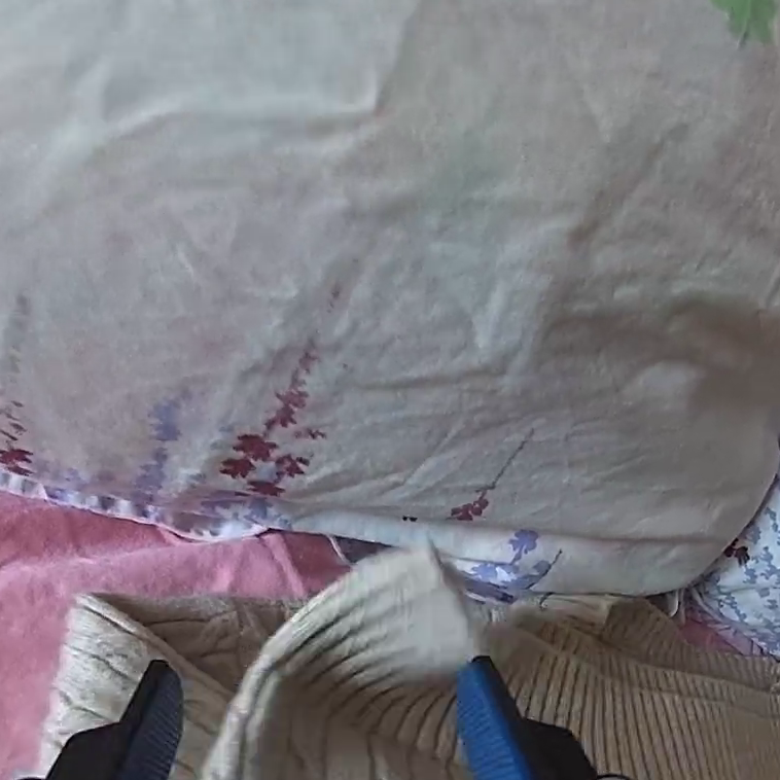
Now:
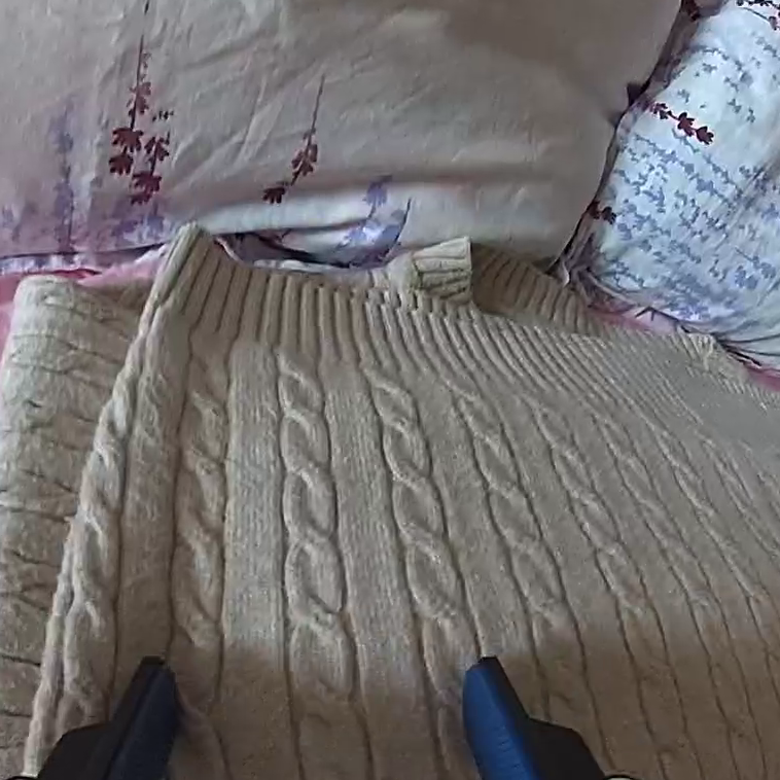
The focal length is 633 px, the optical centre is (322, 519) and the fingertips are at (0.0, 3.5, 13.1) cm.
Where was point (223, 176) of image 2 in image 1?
[362, 504]
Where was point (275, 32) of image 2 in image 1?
[500, 374]
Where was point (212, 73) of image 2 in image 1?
[396, 402]
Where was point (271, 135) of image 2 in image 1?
[439, 483]
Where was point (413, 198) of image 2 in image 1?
[563, 549]
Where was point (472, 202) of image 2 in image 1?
[623, 559]
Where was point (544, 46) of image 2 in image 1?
[767, 392]
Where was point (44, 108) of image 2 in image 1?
[148, 387]
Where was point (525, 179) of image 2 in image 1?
[685, 541]
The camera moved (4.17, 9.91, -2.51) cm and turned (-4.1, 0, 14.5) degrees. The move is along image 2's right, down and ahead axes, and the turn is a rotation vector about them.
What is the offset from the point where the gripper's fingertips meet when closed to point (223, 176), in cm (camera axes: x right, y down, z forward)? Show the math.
Same point in image 1: (362, 504)
Lens distortion: too large to triangulate
Depth by eye ≈ 19.2 cm
Right of the camera ≈ -3.4 cm
Down from the camera ≈ -11.7 cm
Offset = (right, down, depth) − fingertips = (-3.4, -11.7, 19.2) − (0.0, 3.5, 13.1) = (-3.4, -15.2, 6.1) cm
Would the fingertips close on that exact spot? no
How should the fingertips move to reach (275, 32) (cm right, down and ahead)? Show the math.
Same point in image 1: (500, 374)
Lens distortion: too large to triangulate
Depth by eye ≈ 14.9 cm
Right of the camera ≈ -1.4 cm
Down from the camera ≈ -14.7 cm
Offset = (right, down, depth) − fingertips = (-1.4, -14.7, 14.9) − (0.0, 3.5, 13.1) = (-1.4, -18.2, 1.8) cm
Would the fingertips close on that exact spot? no
